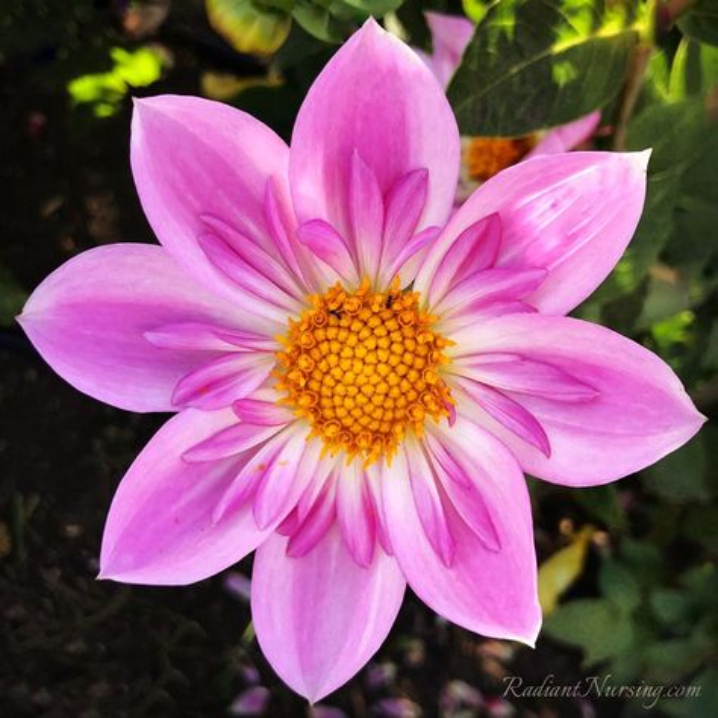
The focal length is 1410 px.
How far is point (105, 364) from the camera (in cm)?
19.7
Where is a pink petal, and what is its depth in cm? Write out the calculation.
Position in the image: (371, 134)
Opposite edges: (341, 234), (399, 40)
Size in pixels = √((399 - 341)² + (234 - 40)²) = 202 px
Actual size ≈ 2.6 cm
Depth = focal length × actual size / size in pixels = 1410 × 2.6 / 202 = 18.1 cm
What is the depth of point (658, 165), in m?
0.226
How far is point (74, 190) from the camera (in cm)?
35.0
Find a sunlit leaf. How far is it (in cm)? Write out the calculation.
Position in the image: (117, 79)
Opposite edges: (74, 103), (162, 55)
Size in pixels = √((162 - 74)² + (103 - 55)²) = 100 px
Actual size ≈ 2.2 cm
Depth = focal length × actual size / size in pixels = 1410 × 2.2 / 100 = 31.0 cm
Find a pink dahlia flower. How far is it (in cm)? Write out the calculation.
Position in the image: (359, 359)
Opposite edges: (135, 177), (608, 480)
Size in pixels = √((608 - 135)² + (480 - 177)²) = 562 px
Actual size ≈ 7.8 cm
Depth = focal length × actual size / size in pixels = 1410 × 7.8 / 562 = 19.6 cm
